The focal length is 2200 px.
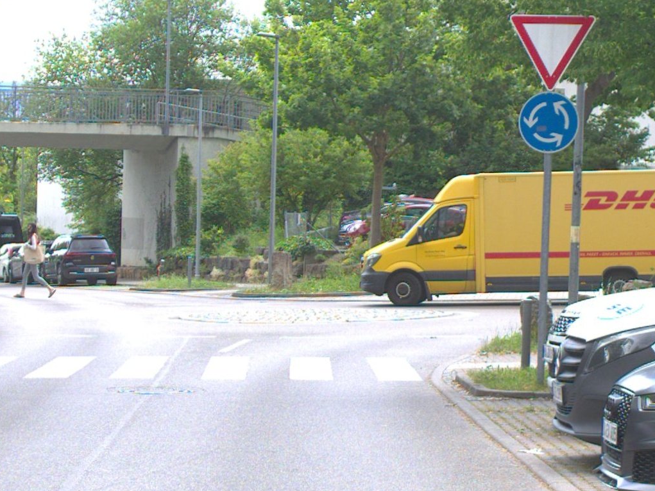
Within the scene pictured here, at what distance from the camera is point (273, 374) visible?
83.2 feet

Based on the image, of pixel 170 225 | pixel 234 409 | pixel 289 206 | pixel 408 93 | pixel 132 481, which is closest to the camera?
pixel 132 481

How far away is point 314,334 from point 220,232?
3744 centimetres

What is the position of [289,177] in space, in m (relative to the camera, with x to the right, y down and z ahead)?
(-1.19, -2.08, 67.89)

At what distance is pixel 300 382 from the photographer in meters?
24.1

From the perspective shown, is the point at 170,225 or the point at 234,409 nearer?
the point at 234,409

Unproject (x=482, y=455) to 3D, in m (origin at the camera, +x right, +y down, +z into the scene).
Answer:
(1.14, 1.54, 16.19)

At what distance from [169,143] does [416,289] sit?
3403cm

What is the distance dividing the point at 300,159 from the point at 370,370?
137 feet

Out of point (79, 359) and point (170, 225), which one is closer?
point (79, 359)

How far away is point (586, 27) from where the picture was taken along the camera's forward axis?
21530 millimetres

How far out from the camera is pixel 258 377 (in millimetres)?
24628

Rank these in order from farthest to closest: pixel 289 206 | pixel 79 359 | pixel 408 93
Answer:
pixel 289 206
pixel 408 93
pixel 79 359

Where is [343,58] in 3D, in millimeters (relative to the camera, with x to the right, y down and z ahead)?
(382, -4532, 53705)

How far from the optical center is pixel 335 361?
1086 inches

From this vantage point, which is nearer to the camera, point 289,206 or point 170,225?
point 289,206

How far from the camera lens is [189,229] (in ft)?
256

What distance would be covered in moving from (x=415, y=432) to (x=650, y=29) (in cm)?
605

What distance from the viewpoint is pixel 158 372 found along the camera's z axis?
25232 mm

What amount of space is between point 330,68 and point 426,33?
2659 mm

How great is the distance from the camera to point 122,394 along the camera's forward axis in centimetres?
2223

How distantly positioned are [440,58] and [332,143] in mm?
14751

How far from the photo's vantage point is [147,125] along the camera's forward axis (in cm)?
7629
